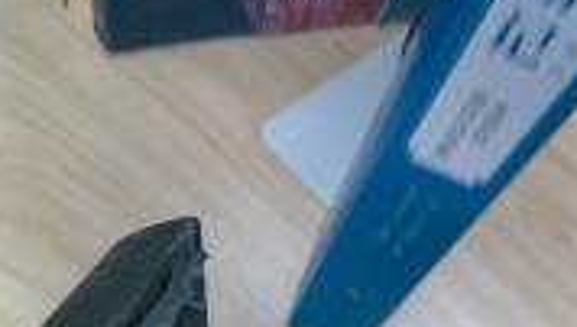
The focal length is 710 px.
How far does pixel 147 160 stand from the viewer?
11.13 inches

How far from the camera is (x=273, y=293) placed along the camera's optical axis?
262mm

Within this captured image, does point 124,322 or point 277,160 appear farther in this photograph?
point 277,160

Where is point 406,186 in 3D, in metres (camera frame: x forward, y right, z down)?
(0.162, 0.028, 0.005)

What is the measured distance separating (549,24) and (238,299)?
0.17m

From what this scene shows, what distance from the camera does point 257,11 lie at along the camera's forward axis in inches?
12.50

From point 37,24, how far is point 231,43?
0.08 m

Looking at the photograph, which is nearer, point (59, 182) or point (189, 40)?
point (59, 182)

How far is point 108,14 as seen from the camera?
289mm

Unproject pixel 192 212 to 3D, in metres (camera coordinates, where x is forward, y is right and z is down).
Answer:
(0.274, -0.036, 0.019)

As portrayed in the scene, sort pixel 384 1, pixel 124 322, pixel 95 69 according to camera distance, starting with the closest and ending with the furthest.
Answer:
pixel 124 322
pixel 95 69
pixel 384 1

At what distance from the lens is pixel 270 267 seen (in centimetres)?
26.8

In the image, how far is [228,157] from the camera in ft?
0.95

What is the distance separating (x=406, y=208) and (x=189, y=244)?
0.279 feet

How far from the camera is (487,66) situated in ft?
0.41

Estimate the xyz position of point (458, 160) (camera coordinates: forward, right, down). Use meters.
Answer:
(0.149, 0.037, -0.001)

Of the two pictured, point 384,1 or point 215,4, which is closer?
point 215,4

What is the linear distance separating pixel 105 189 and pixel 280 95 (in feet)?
0.28

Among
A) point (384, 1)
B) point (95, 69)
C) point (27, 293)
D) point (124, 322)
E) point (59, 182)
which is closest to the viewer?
point (124, 322)

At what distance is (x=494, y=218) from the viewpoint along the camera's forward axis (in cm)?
29.8

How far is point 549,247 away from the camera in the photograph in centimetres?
29.5

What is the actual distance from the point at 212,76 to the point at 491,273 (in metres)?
0.14

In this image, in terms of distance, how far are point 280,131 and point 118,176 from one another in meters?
0.07
